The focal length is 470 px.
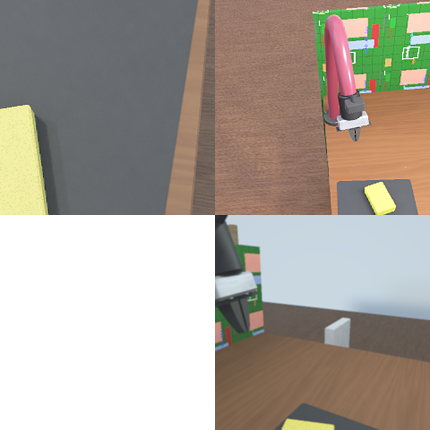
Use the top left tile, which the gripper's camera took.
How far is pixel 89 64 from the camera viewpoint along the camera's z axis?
1.420ft

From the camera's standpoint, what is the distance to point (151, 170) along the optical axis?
0.413 meters

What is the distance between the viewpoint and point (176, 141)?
0.421 meters

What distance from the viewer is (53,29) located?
43.9 centimetres

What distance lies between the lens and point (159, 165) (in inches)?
16.30

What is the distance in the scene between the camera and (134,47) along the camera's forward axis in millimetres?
437

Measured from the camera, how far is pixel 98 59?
434mm
